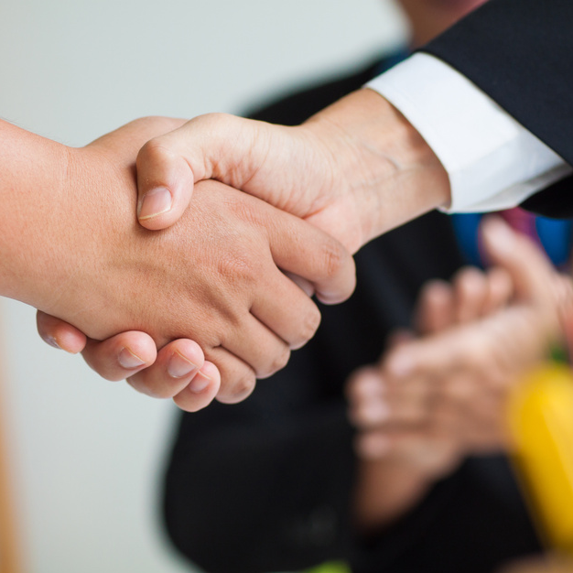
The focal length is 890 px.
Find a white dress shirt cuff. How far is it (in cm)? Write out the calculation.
Pixel: (470, 136)
Opposite edges: (394, 67), (533, 193)
Span in the image = √((533 - 394)² + (193 - 67)²) = 188 px
True span ≈ 7.9 cm
Depth = focal length · true span / span in the image = 890 · 7.9 / 188 = 37.4 cm
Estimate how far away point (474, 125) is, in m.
0.368
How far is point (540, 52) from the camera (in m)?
0.360
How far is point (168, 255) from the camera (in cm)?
35.7
